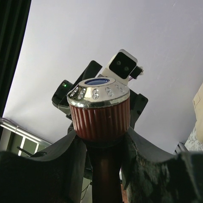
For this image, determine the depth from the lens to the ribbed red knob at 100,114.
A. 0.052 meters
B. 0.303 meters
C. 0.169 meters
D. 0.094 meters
D.
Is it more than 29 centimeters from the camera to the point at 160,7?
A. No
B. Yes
B.
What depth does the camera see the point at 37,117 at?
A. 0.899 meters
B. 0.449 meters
A.
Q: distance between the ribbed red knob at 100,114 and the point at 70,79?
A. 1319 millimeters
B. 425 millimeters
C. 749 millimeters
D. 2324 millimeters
C.
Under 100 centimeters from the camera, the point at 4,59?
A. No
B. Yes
A.
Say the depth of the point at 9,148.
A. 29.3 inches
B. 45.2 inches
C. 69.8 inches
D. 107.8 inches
D.
